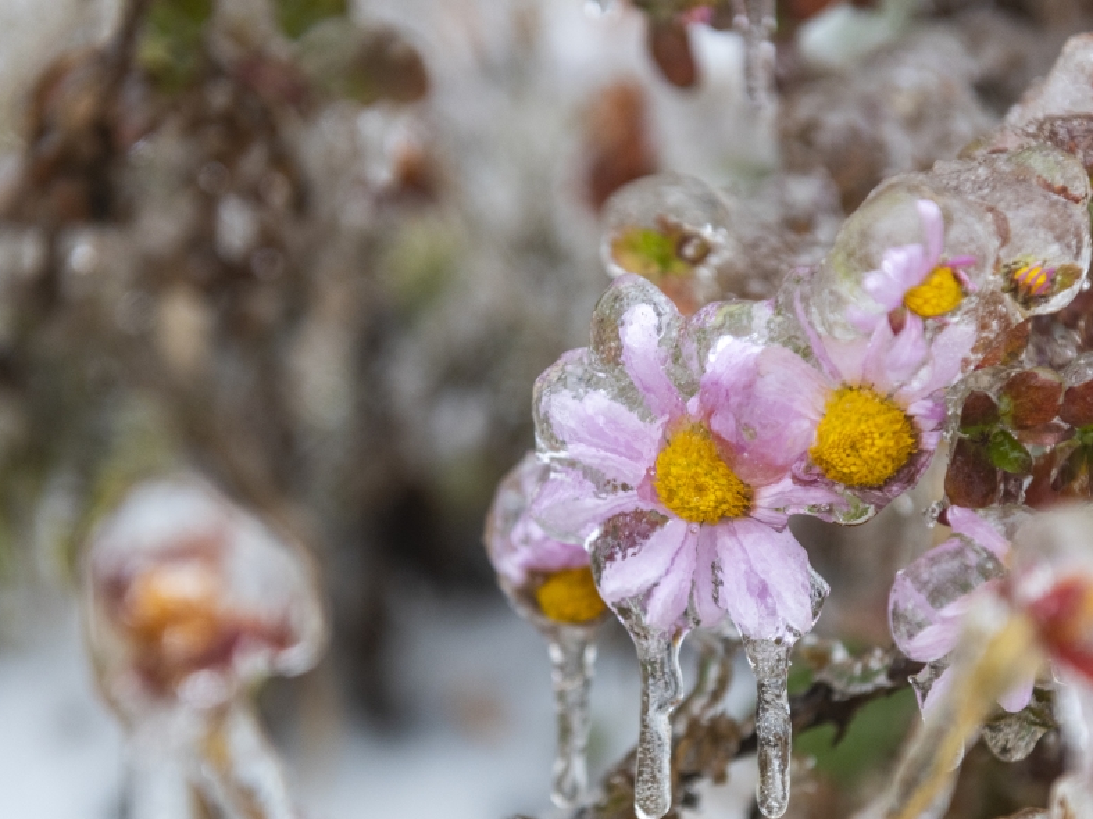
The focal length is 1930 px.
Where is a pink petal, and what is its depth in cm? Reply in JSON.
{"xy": [761, 407], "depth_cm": 21.2}
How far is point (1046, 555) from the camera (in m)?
0.180
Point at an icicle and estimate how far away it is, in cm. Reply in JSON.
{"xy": [656, 723], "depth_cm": 23.1}
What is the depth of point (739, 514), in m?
0.221
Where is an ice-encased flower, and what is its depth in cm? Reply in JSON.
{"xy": [679, 508], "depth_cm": 22.0}
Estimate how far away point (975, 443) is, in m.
0.224
